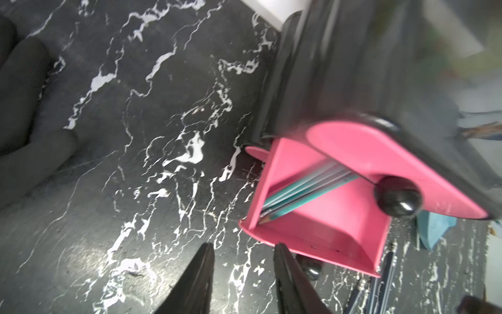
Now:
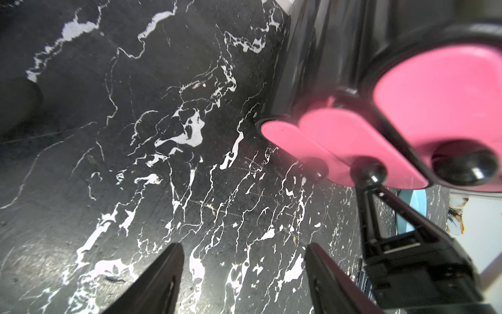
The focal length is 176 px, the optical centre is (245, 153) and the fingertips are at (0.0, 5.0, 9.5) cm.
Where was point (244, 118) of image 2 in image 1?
[240, 134]
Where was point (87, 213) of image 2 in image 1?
[113, 222]
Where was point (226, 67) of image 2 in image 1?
[222, 91]
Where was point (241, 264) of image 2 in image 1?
[243, 265]
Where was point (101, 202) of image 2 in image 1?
[124, 213]
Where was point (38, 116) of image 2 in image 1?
[77, 150]
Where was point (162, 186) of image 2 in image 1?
[170, 198]
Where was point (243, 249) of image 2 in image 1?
[244, 251]
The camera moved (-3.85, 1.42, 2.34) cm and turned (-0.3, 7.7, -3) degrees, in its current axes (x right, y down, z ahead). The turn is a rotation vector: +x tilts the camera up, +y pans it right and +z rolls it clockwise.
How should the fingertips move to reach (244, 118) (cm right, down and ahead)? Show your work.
Match in image 1: (240, 134)
Lens distortion: small
Without the rotation = (240, 134) rotated by (0.3, -7.7, 3) degrees = (217, 132)
Shift in x = 217 - 244 = -27 px
Pixels from centre = 217 - 245 = -28 px
Depth = (focal length · move right - pixels from centre · move ahead) / shift = (176 · (-3.85) - (-28) · 2.34) / (-27) = (-677.6 - (-65.52)) / (-27) = -612.08 / (-27) = 22.7 cm
Right of the camera ≈ -0.1 cm
Down from the camera ≈ -4.2 cm
Offset = (right, down, depth) - fingertips = (-0.1, -4.2, 22.7) - (0.0, 5.0, 9.5) = (-0.1, -9.2, 13.2) cm
Between the fingers? no
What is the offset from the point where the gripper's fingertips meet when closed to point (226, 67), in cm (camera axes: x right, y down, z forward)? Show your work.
Match in image 1: (222, 91)
Lens distortion: small
Without the rotation = (222, 91) rotated by (0.3, -7.7, 3) degrees = (201, 87)
Shift in x = 201 - 226 = -25 px
Pixels from centre = 201 - 245 = -44 px
Depth = (focal length · move right - pixels from centre · move ahead) / shift = (176 · (-3.85) - (-44) · 2.34) / (-25) = (-677.6 - (-102.96)) / (-25) = -574.64 / (-25) = 23.0 cm
Right of the camera ≈ -2.5 cm
Down from the camera ≈ -10.6 cm
Offset = (right, down, depth) - fingertips = (-2.5, -10.6, 23.0) - (0.0, 5.0, 9.5) = (-2.5, -15.6, 13.5) cm
Between the fingers? no
